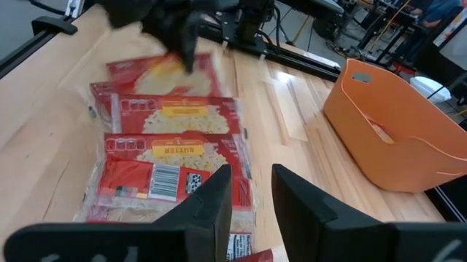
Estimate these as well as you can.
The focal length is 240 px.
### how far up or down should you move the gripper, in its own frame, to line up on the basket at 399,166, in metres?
0.129 metres down.

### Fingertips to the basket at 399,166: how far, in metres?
0.375 metres.

